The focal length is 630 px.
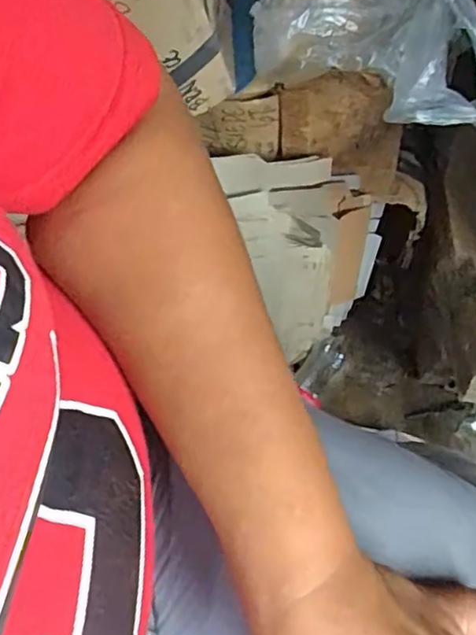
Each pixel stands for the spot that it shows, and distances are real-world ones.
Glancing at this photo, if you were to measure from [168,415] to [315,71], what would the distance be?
30.9 centimetres

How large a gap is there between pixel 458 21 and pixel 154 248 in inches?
10.59

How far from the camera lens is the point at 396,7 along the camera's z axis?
443 millimetres

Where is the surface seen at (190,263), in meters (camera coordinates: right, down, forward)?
(-0.018, -0.021, 0.234)

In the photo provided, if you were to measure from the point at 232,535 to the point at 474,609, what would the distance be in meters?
0.11

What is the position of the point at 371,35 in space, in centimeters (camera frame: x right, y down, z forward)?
(9.6, -20.3, 44.1)

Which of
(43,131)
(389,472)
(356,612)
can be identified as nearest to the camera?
(43,131)

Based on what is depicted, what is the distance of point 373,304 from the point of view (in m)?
0.82

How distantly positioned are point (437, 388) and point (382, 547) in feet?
1.69

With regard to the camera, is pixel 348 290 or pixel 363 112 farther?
pixel 348 290

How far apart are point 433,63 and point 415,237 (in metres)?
0.31

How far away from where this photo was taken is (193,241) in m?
0.23

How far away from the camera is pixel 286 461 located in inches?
9.17

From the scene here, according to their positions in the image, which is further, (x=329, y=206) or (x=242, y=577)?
(x=329, y=206)

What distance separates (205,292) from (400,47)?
0.28 meters

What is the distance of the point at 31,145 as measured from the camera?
0.675ft

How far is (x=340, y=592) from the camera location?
0.23 m

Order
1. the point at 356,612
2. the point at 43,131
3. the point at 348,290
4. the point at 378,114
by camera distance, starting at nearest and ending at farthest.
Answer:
1. the point at 43,131
2. the point at 356,612
3. the point at 378,114
4. the point at 348,290

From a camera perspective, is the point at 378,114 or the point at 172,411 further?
the point at 378,114

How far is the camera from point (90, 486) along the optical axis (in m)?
0.21

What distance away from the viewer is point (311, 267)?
0.65 meters

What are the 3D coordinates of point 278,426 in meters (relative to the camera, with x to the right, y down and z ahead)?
(0.014, 0.039, 0.235)

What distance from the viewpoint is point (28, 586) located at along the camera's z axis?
0.589 feet
